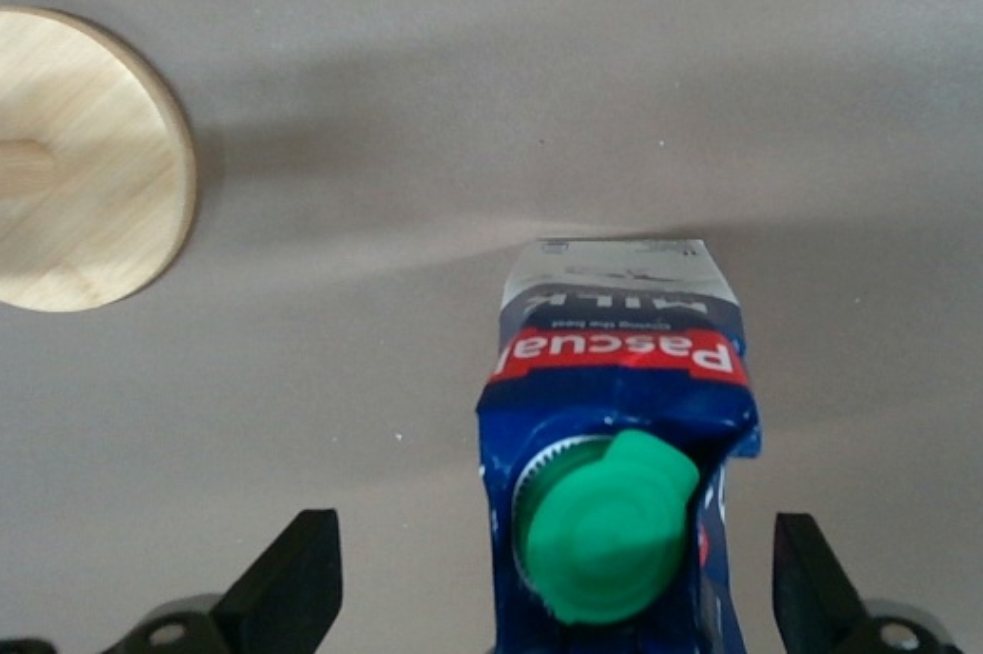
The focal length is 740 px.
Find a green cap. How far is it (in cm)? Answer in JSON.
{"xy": [603, 521], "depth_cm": 13.4}
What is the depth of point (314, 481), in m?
0.34
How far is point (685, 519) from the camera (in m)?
0.14
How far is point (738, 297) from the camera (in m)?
0.32
